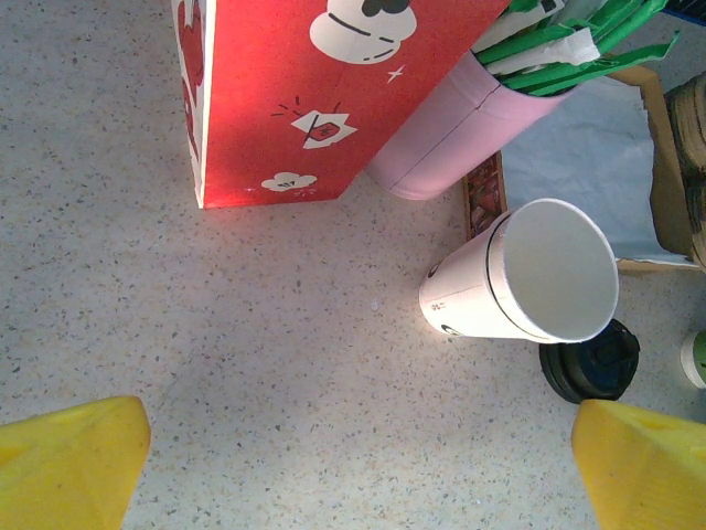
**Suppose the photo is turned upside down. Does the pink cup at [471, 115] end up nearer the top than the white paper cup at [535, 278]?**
no

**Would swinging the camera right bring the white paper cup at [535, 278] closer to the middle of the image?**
yes

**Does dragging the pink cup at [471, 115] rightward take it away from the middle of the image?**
yes

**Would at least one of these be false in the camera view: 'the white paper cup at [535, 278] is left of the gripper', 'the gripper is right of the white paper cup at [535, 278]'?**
yes

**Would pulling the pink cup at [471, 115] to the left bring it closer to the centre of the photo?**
yes

